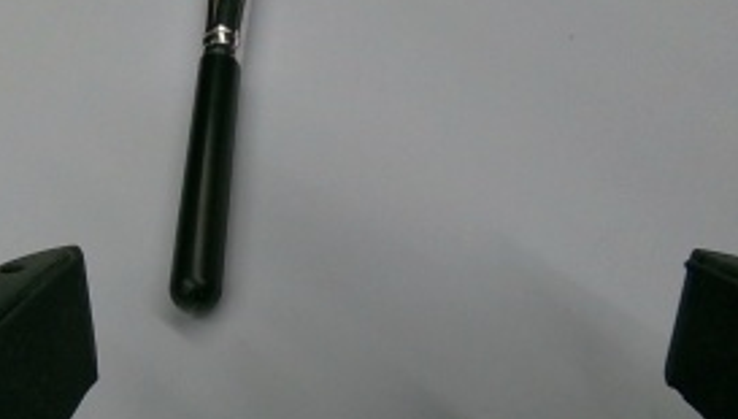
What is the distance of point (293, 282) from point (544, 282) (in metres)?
0.06

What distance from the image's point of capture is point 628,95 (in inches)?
7.21

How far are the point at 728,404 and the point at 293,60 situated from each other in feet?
0.46

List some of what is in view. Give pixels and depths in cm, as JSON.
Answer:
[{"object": "brush", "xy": [209, 147], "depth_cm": 14.4}]

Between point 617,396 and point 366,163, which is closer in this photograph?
point 617,396

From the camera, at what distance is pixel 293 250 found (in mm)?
143

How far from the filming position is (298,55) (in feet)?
0.59

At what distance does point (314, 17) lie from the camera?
0.19 m

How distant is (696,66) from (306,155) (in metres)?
0.13

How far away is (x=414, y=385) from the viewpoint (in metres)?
0.13

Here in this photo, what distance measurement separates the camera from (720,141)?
176mm

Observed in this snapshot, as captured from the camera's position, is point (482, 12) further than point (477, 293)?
Yes

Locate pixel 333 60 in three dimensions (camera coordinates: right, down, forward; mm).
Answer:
(-11, -45, 181)

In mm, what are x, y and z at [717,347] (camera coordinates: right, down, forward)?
(47, 19, 82)

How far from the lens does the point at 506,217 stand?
155 millimetres

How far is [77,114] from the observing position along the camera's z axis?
161 mm

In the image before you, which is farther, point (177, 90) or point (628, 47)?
point (628, 47)

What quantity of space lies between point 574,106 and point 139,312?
13.4 centimetres
